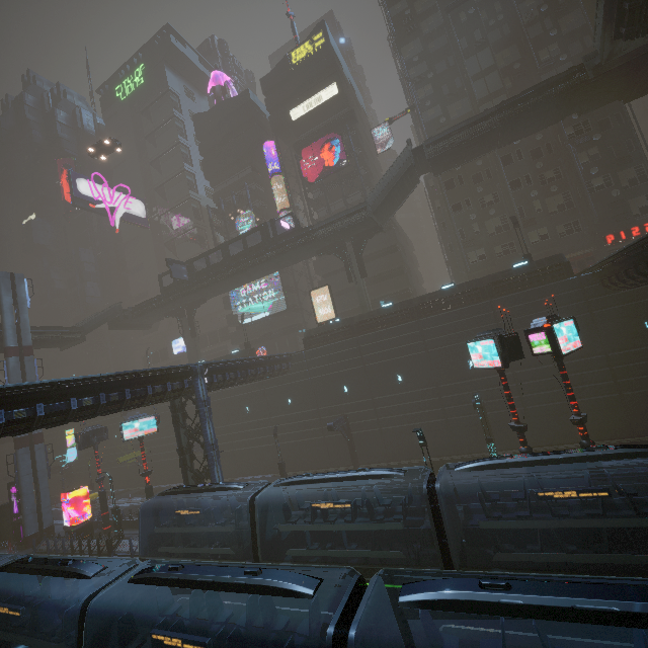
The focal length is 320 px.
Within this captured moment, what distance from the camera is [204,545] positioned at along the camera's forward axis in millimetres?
18219

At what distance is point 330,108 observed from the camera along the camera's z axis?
151 feet

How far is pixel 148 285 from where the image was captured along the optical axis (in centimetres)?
6681

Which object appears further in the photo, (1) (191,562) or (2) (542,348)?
(1) (191,562)

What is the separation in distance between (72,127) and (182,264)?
68.8 metres

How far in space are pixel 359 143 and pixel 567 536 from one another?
151 ft

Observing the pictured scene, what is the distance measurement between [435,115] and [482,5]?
13.5 m

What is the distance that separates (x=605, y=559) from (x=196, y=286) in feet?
137

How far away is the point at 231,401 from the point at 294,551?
84.1 feet

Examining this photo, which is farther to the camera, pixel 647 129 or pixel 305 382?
pixel 647 129

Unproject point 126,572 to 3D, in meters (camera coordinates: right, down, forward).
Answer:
(-6.56, 8.24, 10.73)

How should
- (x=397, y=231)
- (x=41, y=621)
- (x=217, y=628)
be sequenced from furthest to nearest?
1. (x=397, y=231)
2. (x=41, y=621)
3. (x=217, y=628)

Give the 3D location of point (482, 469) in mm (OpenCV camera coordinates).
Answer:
(5701, 5227, 11656)

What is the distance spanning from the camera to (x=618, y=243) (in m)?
32.0

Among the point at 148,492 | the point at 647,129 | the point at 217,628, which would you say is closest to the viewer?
the point at 217,628

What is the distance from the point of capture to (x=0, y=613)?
11.0 meters

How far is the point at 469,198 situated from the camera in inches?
1436

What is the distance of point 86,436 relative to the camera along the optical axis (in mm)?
28109

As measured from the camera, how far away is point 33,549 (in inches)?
1113

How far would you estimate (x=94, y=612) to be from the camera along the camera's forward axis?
9.38 meters

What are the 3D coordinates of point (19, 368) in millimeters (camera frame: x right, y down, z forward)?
(-30725, 4448, 32719)

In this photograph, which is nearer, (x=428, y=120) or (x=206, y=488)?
(x=206, y=488)

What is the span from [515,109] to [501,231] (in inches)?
505
